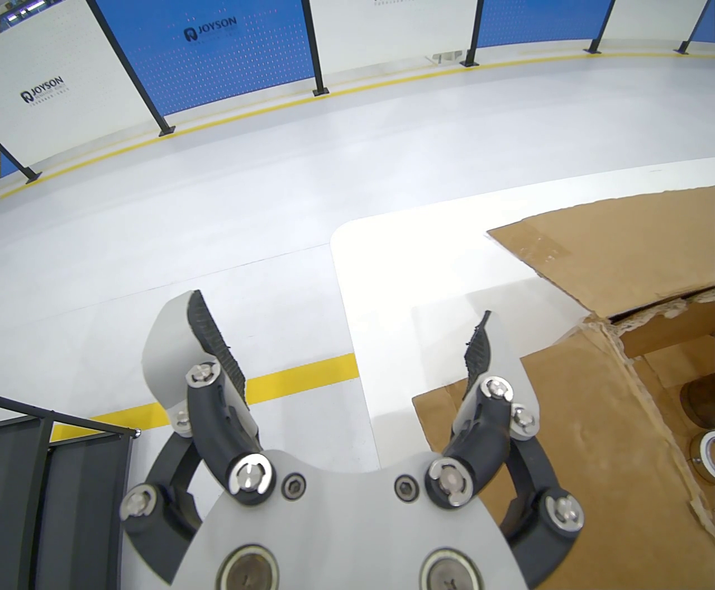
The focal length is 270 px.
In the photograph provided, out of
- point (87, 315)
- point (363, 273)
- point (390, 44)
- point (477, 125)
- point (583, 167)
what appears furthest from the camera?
point (390, 44)

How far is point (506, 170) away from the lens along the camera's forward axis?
4.834ft

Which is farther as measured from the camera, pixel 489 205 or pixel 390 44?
pixel 390 44

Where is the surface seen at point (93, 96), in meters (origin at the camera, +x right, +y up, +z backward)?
(-2.028, 1.623, -1.926)

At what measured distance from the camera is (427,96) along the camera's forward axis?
79.79 inches

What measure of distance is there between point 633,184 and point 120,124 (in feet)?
10.675

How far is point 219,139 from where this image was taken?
2029 millimetres

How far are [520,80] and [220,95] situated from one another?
2.488m

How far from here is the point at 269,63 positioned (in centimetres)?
204.0

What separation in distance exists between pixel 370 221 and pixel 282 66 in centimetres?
246.0

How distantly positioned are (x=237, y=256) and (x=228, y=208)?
0.415 meters

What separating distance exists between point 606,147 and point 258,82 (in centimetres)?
255.8

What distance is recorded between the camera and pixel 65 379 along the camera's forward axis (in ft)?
3.537

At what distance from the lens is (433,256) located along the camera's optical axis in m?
0.386

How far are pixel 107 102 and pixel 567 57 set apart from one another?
4.132 m

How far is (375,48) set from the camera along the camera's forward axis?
2089mm

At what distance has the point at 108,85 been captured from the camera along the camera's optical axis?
74.95 inches

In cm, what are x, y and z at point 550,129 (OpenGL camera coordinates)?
(133.4, 110.2, -164.6)

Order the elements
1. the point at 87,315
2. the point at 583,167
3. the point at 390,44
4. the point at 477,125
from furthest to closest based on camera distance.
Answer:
the point at 390,44 > the point at 477,125 > the point at 583,167 > the point at 87,315

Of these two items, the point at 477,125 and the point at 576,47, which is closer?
the point at 477,125

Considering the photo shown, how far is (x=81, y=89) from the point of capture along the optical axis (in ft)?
6.133

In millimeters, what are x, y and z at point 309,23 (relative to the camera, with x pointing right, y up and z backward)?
(-270, 2060, -1872)

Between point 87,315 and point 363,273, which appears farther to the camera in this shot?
point 87,315
